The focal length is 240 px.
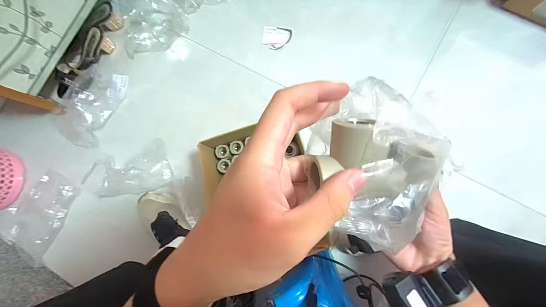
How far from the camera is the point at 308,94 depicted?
149 mm

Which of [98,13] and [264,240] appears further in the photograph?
[98,13]

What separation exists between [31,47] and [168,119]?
334 millimetres

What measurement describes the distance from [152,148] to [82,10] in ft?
1.301

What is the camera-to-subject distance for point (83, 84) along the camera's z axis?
2.215 feet

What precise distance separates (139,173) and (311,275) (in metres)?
0.525

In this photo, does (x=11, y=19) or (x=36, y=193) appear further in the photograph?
(x=36, y=193)

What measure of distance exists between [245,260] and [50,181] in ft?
2.746

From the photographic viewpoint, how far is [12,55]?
0.546 meters

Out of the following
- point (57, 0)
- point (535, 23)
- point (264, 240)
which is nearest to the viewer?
point (264, 240)

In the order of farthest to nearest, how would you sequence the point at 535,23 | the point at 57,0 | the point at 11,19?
the point at 535,23
the point at 57,0
the point at 11,19

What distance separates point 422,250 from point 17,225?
0.974m

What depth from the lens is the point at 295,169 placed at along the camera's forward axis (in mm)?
182

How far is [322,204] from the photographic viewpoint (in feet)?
0.445

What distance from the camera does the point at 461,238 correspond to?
0.419 m

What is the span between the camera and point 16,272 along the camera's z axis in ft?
1.979

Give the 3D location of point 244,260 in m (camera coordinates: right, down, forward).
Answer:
(-0.015, 0.056, 0.127)

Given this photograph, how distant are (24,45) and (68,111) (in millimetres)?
183

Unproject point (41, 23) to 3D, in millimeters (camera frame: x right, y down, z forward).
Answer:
(-537, -302, 562)

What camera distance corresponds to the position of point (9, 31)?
0.525 meters

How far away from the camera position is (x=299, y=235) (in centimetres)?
13.3

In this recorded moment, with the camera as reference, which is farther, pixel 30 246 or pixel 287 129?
pixel 30 246

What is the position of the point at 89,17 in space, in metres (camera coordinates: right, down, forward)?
(-0.497, -0.367, 0.656)
